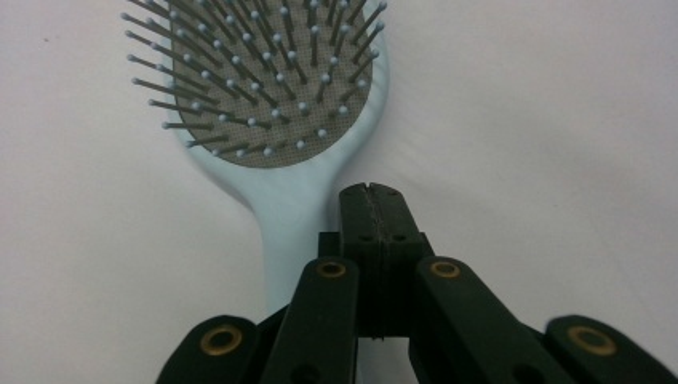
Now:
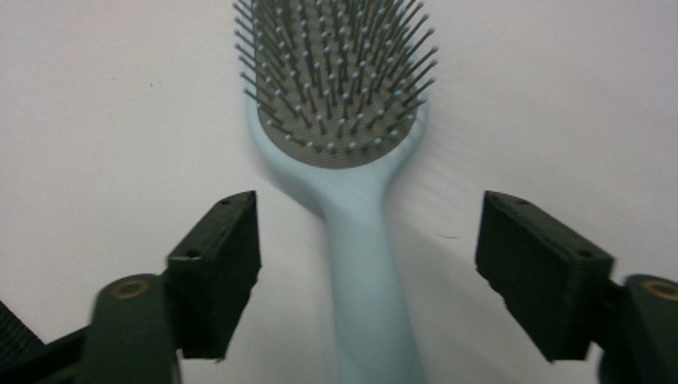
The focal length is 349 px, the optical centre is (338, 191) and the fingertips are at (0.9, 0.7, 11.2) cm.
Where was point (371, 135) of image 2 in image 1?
[309, 124]
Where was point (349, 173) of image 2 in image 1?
[282, 172]
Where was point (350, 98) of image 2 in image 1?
[283, 79]
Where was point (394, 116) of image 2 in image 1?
[336, 97]
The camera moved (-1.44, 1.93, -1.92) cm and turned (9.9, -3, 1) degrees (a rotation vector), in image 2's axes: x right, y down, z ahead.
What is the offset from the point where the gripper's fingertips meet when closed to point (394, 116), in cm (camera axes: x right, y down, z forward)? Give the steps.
In image 1: (336, 97)
Lens distortion: small
With the camera's turn undone = (336, 97) rotated by (-9.9, 3, -1) degrees = (353, 159)
Shift in y = 159 − 116 = 43 px
Pixels from centre = 159 − 191 = -32 px
Depth = (focal length × move down − pixels from centre × move ahead) ÷ shift = (349 × 1.93 − (-32) × (-1.92)) ÷ 43 = (673.57 − 61.44) ÷ 43 = 612.13 ÷ 43 = 14.2 cm
Right of the camera = (x − centre x) × depth ÷ focal length = (394 − 338) × 14.2 ÷ 349 = 2.3 cm
Down from the camera = (y − centre y) × depth ÷ focal length = (116 − 191) × 14.2 ÷ 349 = -3.1 cm
From the fingertips = (right, down, depth) − fingertips = (2.3, -3.1, 14.2) − (0.9, 0.7, 11.2) = (1.4, -3.8, 3.0) cm
Between the fingers? no
